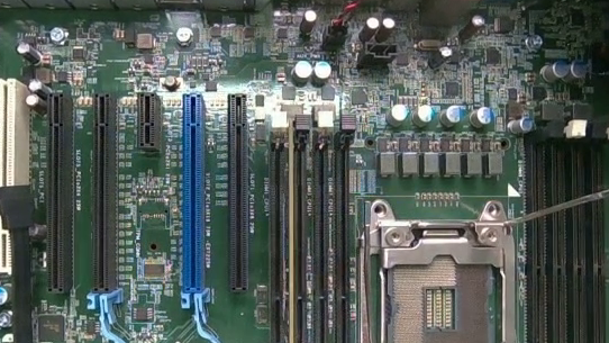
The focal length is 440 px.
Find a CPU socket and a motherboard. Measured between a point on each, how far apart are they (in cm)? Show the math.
CPU socket: pixel (446, 326), depth ~ 20.9 cm
Motherboard: pixel (250, 186), depth ~ 20.9 cm
Difference across the image ~ 11.4 cm
Depth difference = 20.9 - 20.9 = 0.0 cm
Distance = sqrt(difference across the image**2 + depth difference**2) = sqrt(11.4**2 + 0.0**2) = 11.4 cm
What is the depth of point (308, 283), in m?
0.207
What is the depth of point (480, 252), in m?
0.208
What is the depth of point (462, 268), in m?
0.209
